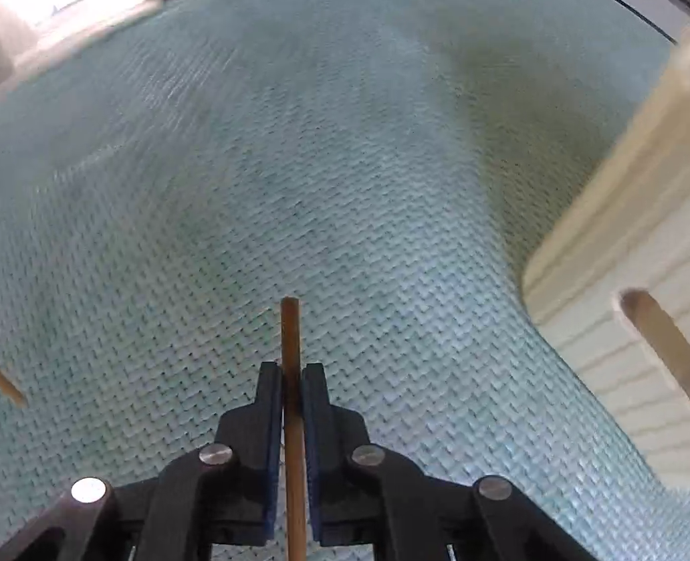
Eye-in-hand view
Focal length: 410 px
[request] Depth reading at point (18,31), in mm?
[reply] 1625 millimetres
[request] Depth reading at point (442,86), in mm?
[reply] 245 millimetres
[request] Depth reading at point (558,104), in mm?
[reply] 252 millimetres
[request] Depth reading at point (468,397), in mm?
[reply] 158 millimetres
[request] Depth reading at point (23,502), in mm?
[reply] 116 millimetres
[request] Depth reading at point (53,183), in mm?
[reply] 192 millimetres
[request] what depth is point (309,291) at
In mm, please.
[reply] 175 millimetres
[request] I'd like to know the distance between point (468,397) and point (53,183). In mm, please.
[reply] 246 millimetres
